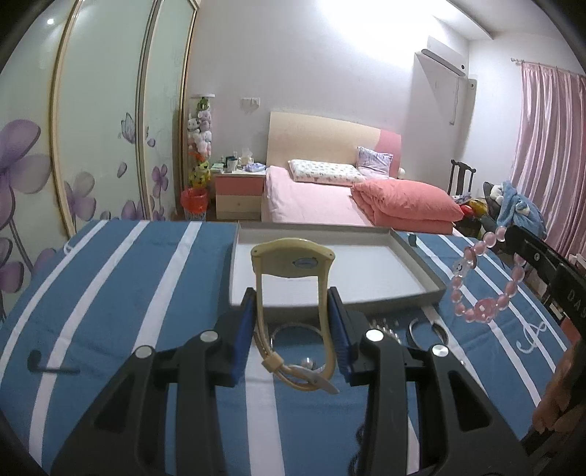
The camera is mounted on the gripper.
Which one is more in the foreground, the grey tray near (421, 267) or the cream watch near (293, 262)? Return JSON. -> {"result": "cream watch"}
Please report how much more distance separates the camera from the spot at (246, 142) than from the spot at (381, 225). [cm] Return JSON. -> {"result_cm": 76}
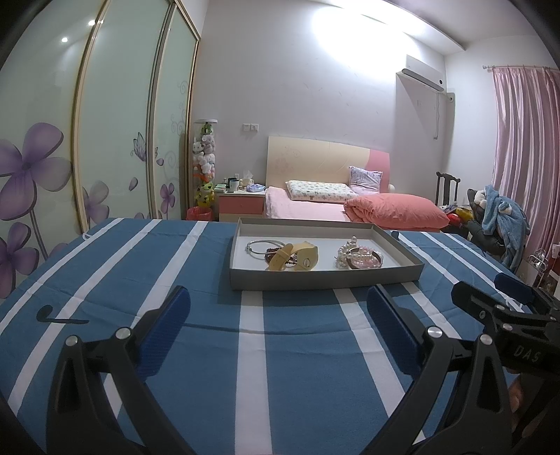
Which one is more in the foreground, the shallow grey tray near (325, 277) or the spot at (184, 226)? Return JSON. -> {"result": "shallow grey tray near (325, 277)"}
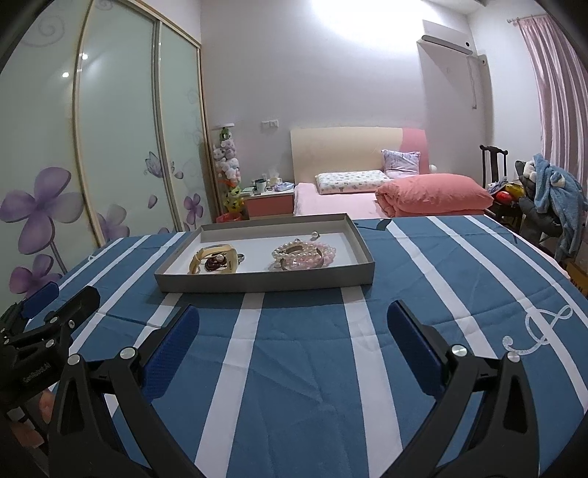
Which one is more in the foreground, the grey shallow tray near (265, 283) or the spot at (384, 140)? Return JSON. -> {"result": "grey shallow tray near (265, 283)"}
